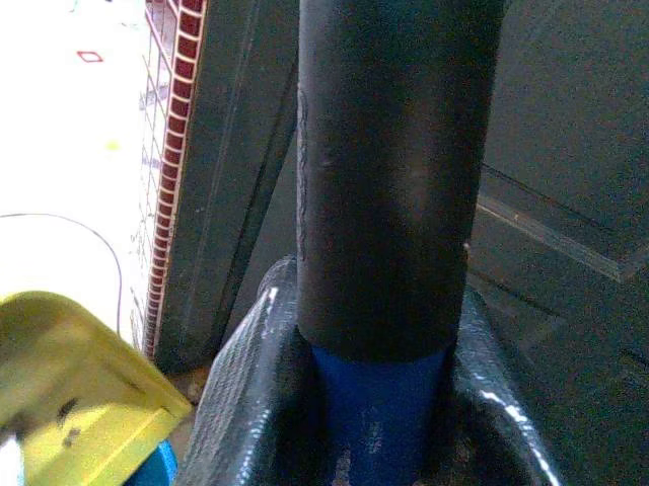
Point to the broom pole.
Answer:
(390, 173)

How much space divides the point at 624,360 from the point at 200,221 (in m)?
0.52

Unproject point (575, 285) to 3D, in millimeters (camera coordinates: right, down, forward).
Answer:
(265, 52, 433)

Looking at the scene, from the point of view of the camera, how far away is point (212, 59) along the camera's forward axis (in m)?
0.36

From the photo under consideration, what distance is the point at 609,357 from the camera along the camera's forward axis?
18.63 inches

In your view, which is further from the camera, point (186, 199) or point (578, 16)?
point (186, 199)

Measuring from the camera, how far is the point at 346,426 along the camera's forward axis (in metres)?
0.06

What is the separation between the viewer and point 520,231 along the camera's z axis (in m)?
0.42

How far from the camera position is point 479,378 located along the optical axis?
0.188 ft

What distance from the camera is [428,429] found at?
0.06 m

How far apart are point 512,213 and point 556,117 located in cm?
9.9

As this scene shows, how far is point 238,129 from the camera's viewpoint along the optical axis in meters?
0.42

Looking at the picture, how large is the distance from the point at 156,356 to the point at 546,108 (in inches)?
27.73

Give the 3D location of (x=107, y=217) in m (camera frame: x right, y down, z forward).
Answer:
(-0.534, -0.046, 1.013)

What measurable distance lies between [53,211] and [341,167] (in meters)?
1.12

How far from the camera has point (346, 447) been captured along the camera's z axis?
0.06 metres

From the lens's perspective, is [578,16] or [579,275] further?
[579,275]

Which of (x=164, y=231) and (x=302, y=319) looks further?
(x=164, y=231)
